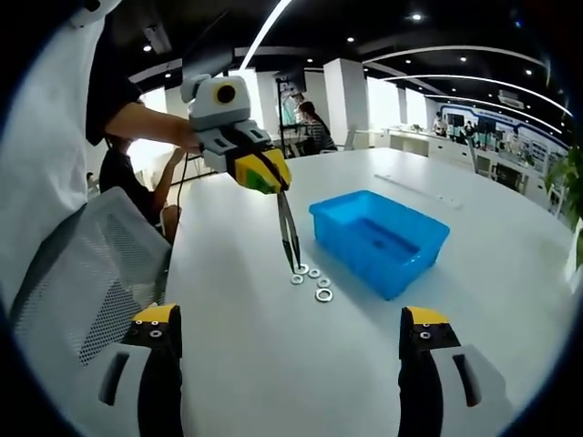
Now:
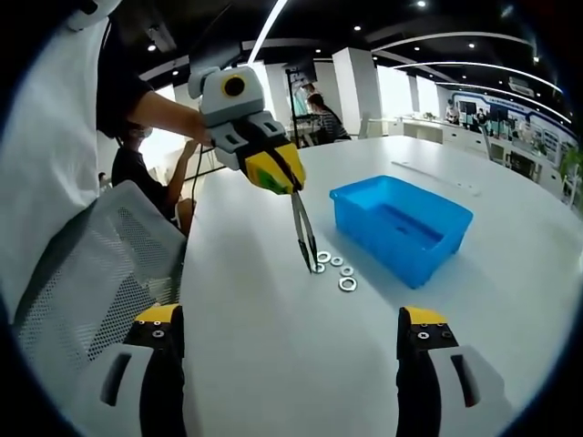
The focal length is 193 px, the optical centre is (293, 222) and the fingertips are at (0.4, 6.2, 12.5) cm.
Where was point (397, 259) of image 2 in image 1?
[373, 272]
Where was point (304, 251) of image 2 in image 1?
[288, 250]
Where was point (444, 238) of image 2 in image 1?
[420, 252]
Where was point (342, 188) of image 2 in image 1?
[322, 203]
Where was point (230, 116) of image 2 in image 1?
[219, 122]
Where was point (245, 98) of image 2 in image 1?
[235, 106]
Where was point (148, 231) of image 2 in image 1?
[135, 238]
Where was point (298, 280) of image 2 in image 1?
[278, 290]
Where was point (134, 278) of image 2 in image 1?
[121, 283]
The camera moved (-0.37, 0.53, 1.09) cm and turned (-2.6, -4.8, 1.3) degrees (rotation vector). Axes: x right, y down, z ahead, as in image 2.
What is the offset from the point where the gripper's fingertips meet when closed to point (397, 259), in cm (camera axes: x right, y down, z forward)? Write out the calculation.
Match in image 1: (373, 272)
Lens distortion: too large to triangulate
Estimated depth ~ 16.9 cm
Right of the camera ~ 10.4 cm
Down from the camera ~ 3.7 cm
Offset = (right, down, depth) - fingertips = (10.4, 3.7, 16.9) - (0.4, 6.2, 12.5) = (10.0, -2.5, 4.4) cm
Between the fingers? no
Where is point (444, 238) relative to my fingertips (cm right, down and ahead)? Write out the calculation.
Match in image 1: (420, 252)
Lens distortion: too large to triangulate
Estimated depth ~ 13.2 cm
Right of the camera ~ 13.5 cm
Down from the camera ~ 1.4 cm
Offset = (right, down, depth) - fingertips = (13.5, 1.4, 13.2) - (0.4, 6.2, 12.5) = (13.1, -4.8, 0.7) cm
Between the fingers? no
